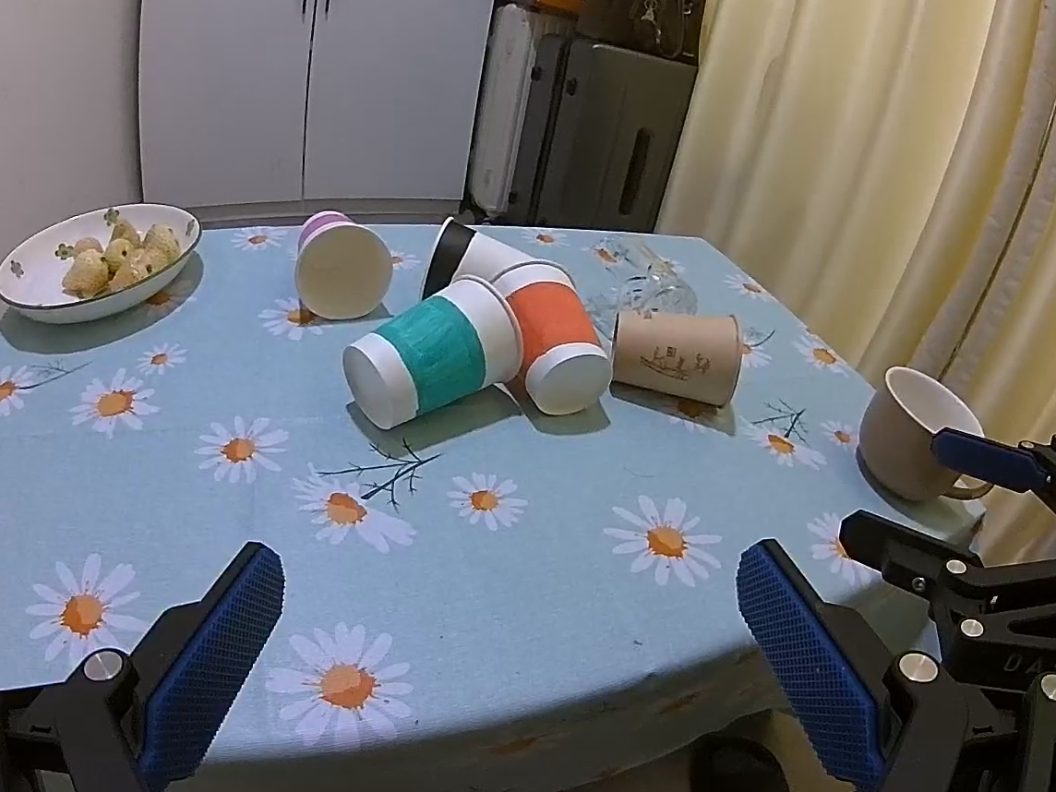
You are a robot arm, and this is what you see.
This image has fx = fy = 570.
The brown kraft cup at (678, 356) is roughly 6 centimeters across.
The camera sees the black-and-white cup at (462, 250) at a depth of 41 centimeters.
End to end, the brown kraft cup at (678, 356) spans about 9 centimeters.
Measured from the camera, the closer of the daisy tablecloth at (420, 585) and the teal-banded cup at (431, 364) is the daisy tablecloth.
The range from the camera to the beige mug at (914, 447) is 33 centimeters.
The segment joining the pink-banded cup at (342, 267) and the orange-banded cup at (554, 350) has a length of 18 centimeters.
